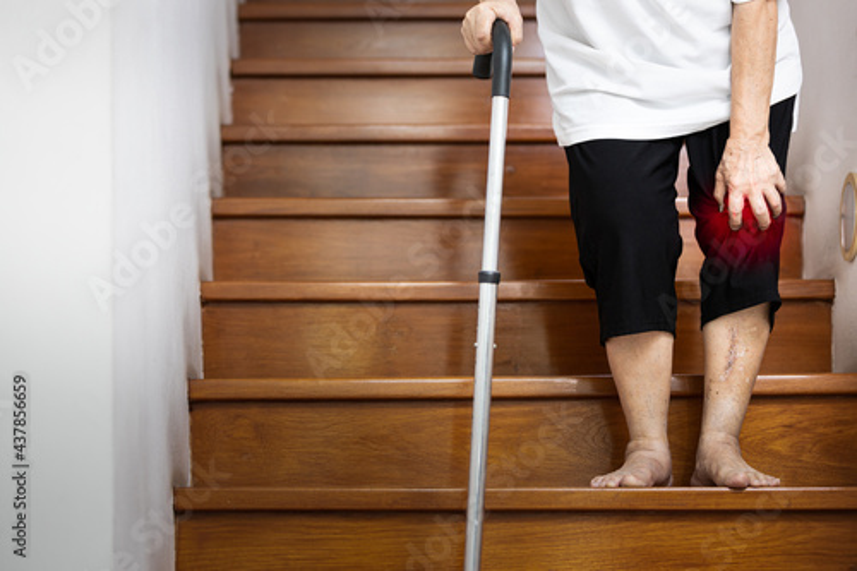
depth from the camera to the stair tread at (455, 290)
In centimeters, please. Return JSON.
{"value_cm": 284}
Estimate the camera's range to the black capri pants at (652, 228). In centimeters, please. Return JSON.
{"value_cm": 253}
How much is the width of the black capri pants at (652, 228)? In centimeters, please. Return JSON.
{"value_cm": 33}
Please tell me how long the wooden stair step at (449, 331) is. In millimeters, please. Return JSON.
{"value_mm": 1125}
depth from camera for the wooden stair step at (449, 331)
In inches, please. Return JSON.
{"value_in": 112}
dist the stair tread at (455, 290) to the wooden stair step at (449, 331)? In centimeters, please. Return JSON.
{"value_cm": 8}
